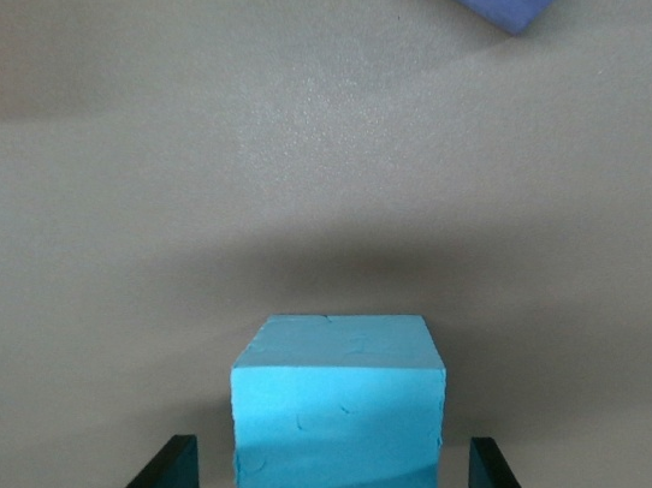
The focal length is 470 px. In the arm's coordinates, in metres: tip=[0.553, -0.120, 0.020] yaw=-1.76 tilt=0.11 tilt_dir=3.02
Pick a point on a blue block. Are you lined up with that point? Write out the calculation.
Blue block: at (336, 441)
Going straight down, the gripper lands at: (335, 448)
Gap right in the image ~ 0.002 m
Gap up in the image ~ 0.020 m
Image right, in the arm's axes = (cos(yaw), sin(yaw)) = (cos(-1.76), sin(-1.76)) = (-0.188, -0.982)
Image up, in the arm's axes = (-sin(yaw), cos(yaw)) = (0.982, -0.188)
Move = gap right * image right + gap up * image up = 0.002 * (-0.188, -0.982) + 0.020 * (0.982, -0.188) = (0.019, -0.006) m
Goal = tip + move = (0.553, -0.120) + (0.019, -0.006) = (0.572, -0.126) m
Length of the move = sqrt(0.019**2 + (-0.006)**2) = 0.01992 m
Lined up (within 0.02 m)? 0.01992 < 0.02, so yes
